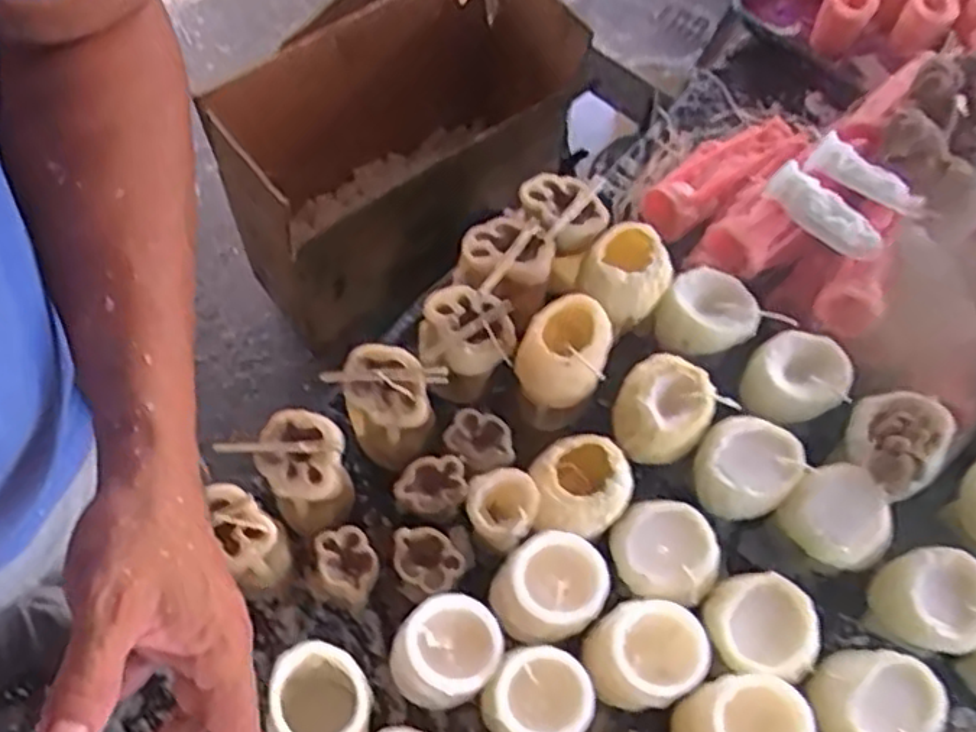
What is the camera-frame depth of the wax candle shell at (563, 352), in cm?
60.7
